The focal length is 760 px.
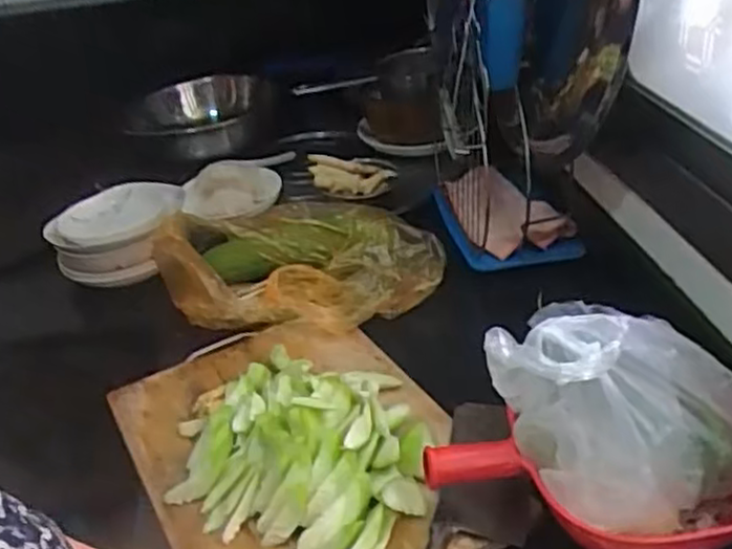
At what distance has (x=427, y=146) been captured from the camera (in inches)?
48.38

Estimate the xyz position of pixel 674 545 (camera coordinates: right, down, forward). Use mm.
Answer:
(225, 198, 552)

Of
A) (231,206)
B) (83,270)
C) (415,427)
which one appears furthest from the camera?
(231,206)

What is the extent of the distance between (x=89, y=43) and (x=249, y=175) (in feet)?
1.617

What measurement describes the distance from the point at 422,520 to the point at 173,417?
290 millimetres

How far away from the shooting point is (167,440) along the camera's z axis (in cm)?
76.4

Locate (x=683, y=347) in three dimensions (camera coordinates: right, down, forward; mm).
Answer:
(245, 56, 585)

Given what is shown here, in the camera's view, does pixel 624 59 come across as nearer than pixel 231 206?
Yes

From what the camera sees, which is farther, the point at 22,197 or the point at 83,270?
the point at 22,197

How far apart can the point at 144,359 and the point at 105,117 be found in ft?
1.688

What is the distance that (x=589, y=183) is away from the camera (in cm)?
97.2

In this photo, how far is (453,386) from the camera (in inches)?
36.13

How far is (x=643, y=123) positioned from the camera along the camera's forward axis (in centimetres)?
87.8

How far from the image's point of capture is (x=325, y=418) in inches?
26.64

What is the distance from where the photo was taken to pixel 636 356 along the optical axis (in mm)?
544

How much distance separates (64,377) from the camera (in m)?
1.039

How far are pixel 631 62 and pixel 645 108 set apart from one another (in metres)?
0.053

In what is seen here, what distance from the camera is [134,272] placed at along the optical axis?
976 millimetres

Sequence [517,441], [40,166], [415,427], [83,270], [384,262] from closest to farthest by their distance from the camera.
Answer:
[517,441] < [415,427] < [384,262] < [83,270] < [40,166]

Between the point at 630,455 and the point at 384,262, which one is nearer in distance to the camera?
the point at 630,455

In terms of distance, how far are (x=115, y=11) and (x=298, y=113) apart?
0.382 metres

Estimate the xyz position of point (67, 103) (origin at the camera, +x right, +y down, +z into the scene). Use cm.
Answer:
(-53.2, -30.5, 135.0)

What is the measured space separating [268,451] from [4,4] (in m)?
1.091
